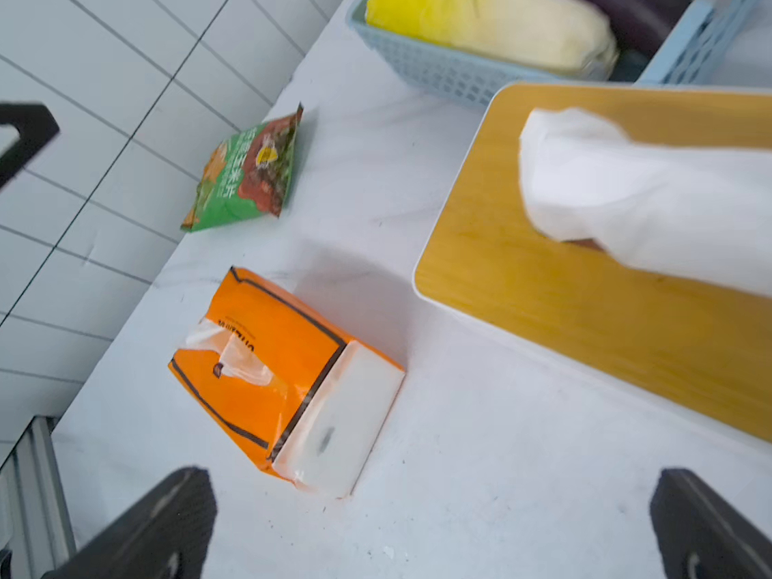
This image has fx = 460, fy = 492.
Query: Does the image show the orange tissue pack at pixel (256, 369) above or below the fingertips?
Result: above
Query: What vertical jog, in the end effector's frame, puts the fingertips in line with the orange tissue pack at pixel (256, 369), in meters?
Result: down by 0.113 m
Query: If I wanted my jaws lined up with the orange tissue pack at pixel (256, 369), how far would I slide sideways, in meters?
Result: left by 0.113 m
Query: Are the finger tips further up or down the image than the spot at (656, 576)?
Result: up
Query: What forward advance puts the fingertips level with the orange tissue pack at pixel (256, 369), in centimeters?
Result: approx. 15.8 cm
